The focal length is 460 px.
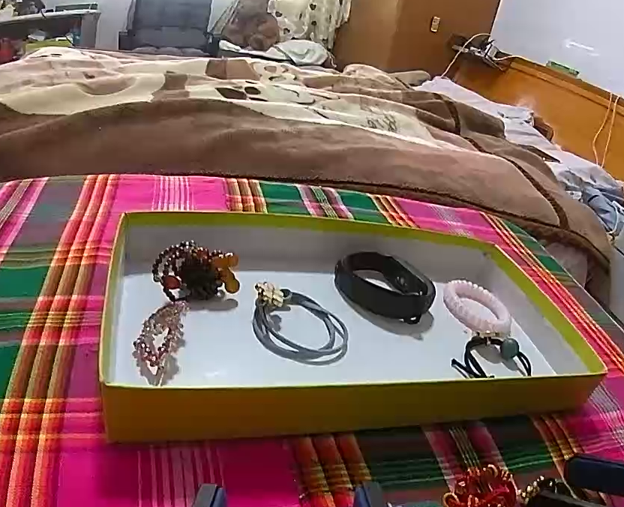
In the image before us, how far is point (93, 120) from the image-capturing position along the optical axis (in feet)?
2.26

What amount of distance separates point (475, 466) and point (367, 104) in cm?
117.9

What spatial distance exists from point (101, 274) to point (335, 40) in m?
2.92

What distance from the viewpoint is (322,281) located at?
0.987ft

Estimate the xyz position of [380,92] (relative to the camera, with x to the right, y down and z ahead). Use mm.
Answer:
(217, -529, 1420)

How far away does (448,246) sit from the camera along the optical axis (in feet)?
1.15

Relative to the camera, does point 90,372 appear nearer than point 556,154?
Yes

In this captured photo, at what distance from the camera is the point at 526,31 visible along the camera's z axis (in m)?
1.97

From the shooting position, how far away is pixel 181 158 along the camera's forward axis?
692 mm

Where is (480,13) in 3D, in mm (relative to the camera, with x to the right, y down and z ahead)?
(890, -1365, 2161)

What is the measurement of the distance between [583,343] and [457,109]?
133.5 centimetres

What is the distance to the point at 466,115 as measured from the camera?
1.45 metres

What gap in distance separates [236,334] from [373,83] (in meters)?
1.41

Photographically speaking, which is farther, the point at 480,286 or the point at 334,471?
the point at 480,286

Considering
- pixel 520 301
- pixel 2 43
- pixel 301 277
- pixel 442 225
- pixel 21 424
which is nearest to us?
pixel 21 424

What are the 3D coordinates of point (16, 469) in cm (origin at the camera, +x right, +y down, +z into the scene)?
(-11.6, 7.6, 13.8)

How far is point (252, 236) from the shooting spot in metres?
0.30

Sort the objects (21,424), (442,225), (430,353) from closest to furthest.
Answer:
(21,424) < (430,353) < (442,225)

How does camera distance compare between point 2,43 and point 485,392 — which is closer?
point 485,392

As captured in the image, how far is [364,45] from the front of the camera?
2450 millimetres

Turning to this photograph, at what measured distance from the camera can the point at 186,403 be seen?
0.519 ft

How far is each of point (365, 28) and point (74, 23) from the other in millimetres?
1607

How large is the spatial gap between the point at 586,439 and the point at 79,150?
720 millimetres
